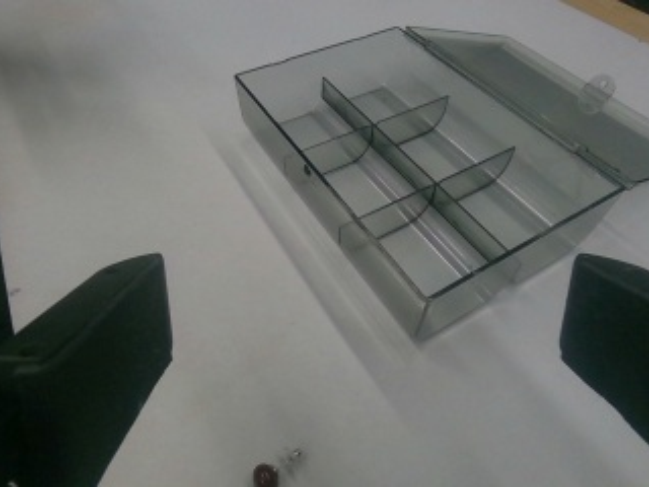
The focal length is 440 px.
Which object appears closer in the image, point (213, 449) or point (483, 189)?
point (213, 449)

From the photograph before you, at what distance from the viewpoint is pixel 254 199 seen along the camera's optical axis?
10.29 inches

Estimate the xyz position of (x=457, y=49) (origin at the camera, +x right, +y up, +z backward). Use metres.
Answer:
(0.110, 0.160, -0.365)

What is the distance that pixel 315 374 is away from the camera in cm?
19.6

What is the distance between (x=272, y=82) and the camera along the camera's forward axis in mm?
277

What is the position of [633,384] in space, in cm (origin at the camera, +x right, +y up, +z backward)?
(5.4, -2.5, -7.7)

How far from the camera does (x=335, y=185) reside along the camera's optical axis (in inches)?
10.53

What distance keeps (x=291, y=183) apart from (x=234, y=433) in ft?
0.47

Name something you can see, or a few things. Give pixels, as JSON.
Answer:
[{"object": "box", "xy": [416, 191]}]

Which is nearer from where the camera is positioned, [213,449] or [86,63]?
[213,449]

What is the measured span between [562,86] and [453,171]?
5.39 inches

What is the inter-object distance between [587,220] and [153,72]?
31.9 centimetres

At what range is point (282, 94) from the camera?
288 mm

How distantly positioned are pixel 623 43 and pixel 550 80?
0.11 m

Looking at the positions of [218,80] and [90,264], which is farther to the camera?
[218,80]

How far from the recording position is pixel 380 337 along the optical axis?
0.684 ft

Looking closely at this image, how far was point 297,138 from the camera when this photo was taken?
295 mm

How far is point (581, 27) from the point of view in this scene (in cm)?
40.1
